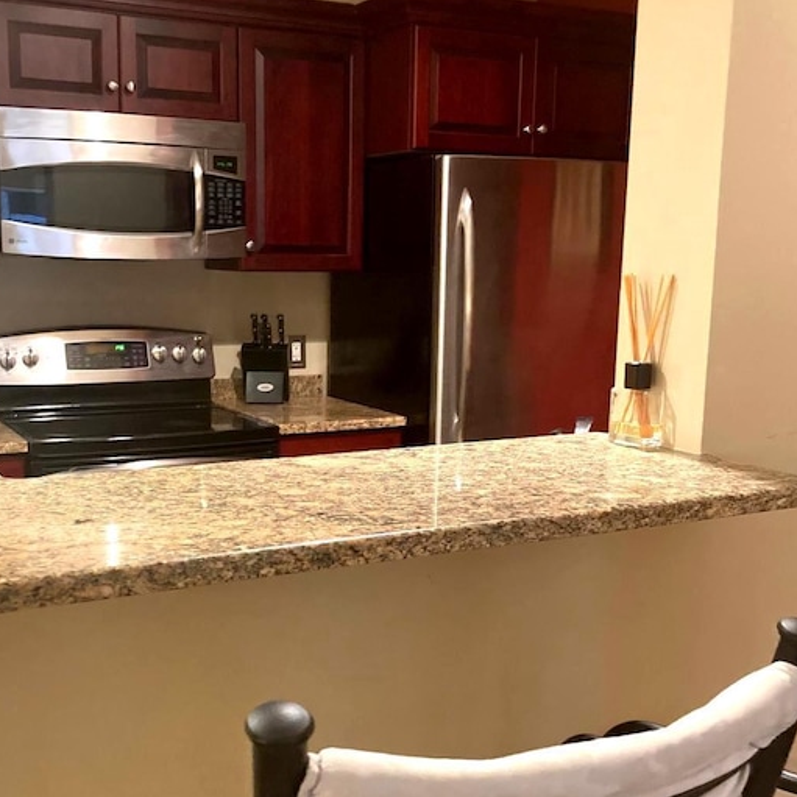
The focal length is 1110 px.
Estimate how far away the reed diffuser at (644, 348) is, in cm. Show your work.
Endpoints: (647, 280), (637, 449)
Actual size ~ 25.2 cm
Size in pixels = sqrt((647 - 637)**2 + (449 - 280)**2) = 169 px
Distance = focal length * actual size / size in pixels = 1110 * 25.2 / 169 = 165.5 cm
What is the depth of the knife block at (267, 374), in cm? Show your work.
Endpoints: (263, 345), (263, 405)
Actual size ~ 19.7 cm
Size in pixels = 405 - 345 = 60 px
Distance = focal length * actual size / size in pixels = 1110 * 19.7 / 60 = 364.4 cm
